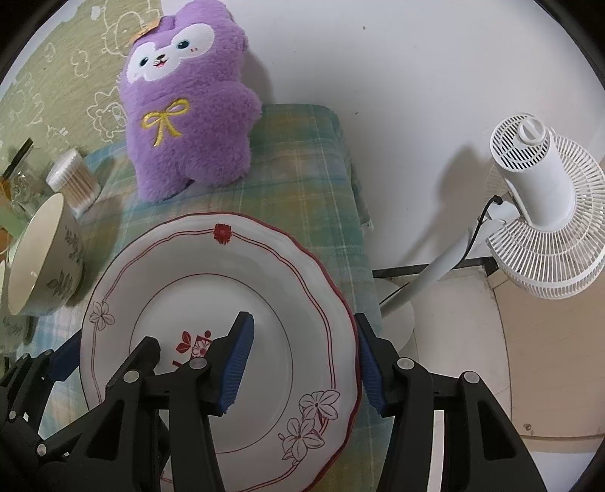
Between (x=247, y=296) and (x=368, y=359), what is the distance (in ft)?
0.252

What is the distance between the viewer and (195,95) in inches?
5.20

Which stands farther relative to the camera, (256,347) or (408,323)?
(408,323)

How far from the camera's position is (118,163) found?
0.762 feet

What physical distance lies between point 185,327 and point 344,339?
9.5 cm

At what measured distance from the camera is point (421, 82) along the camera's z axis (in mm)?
221

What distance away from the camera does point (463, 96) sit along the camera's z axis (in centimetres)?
22.5

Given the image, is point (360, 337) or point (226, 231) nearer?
point (360, 337)

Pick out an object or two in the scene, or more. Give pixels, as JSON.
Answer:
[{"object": "white fan", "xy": [545, 220]}]

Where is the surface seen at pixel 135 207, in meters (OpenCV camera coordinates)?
(-0.169, -0.053, 0.189)

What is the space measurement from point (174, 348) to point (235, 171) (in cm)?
14.3

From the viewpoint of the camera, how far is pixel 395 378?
0.071 m

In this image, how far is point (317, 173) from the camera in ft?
0.626

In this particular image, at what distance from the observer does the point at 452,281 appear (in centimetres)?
87.4

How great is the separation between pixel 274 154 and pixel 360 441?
0.780ft

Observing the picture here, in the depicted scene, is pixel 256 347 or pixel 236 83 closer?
pixel 256 347

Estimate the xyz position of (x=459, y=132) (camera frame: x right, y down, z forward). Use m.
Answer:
(0.276, -0.220, 0.290)

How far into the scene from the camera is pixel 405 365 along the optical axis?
73 millimetres
